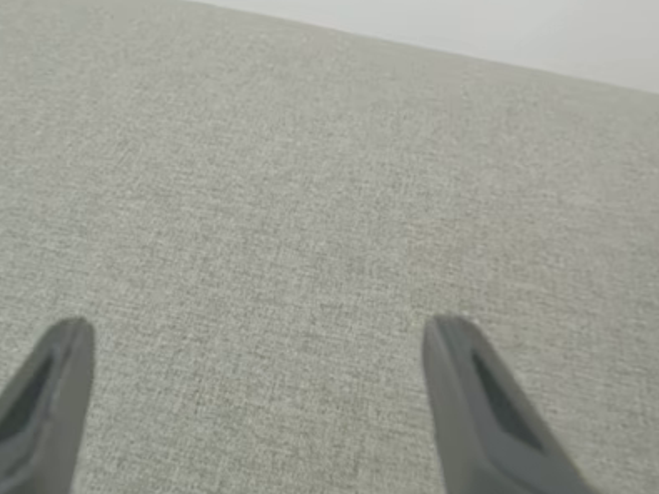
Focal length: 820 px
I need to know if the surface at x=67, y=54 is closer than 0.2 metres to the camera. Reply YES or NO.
NO.
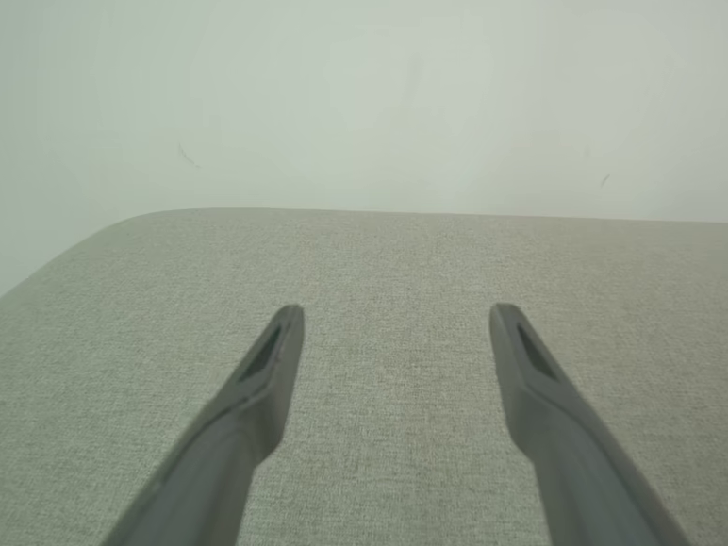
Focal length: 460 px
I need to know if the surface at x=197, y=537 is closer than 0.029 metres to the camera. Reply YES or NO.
NO.
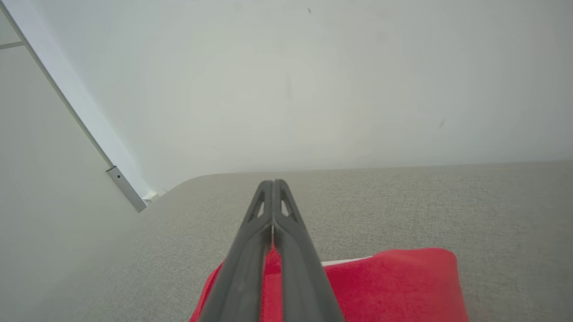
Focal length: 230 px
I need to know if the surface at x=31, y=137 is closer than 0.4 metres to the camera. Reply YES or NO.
NO.
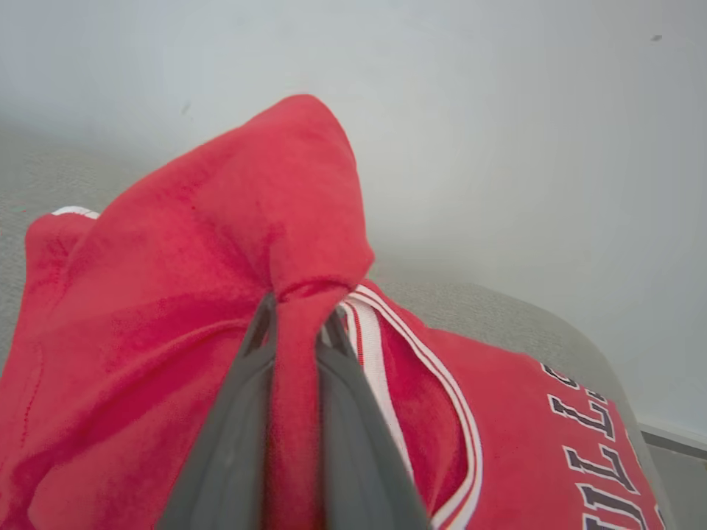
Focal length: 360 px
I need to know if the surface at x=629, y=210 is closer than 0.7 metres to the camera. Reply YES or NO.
YES.
